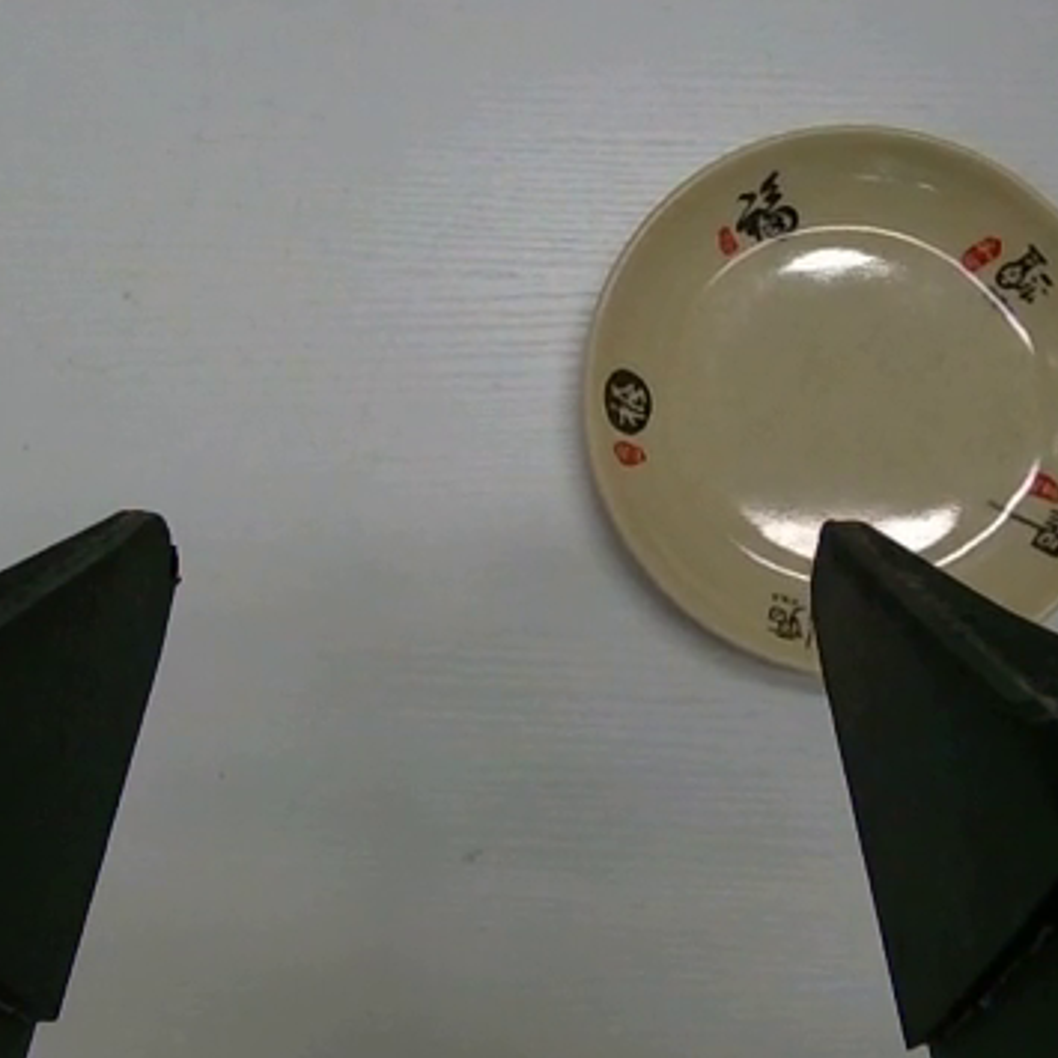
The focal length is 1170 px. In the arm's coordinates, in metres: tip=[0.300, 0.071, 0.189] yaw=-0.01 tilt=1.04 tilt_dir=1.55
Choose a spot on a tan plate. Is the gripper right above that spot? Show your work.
Tan plate: pixel (862, 388)
Where the gripper would land: (503, 575)
Gap right in the picture ~ 0.102 m
Gap up in the picture ~ 0.052 m
Picture right, in the arm's axes = (cos(yaw), sin(yaw)) = (cos(-0.01), sin(-0.01)) = (1.000, -0.010)
Picture up, in the arm's axes = (-sin(yaw), cos(yaw)) = (0.010, 1.000)
Move = gap right * picture right + gap up * picture up = 0.102 * (1.000, -0.010) + 0.052 * (0.010, 1.000) = (0.103, 0.051) m
Goal = tip + move = (0.300, 0.071) + (0.103, 0.051) = (0.403, 0.122) m
Length of the move = sqrt(0.103**2 + 0.051**2) = 0.115 m
Lined up (within 0.02 m)? 0.115 >= 0.02, so no
